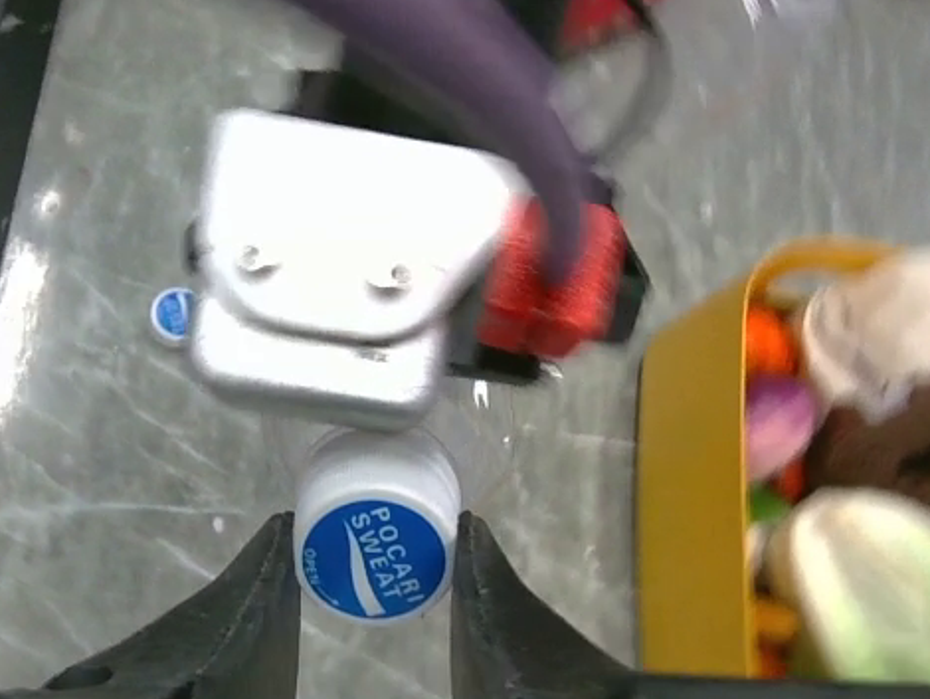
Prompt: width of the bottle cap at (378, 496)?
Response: 1.0 inches

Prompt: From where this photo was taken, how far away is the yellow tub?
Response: 16.5 inches

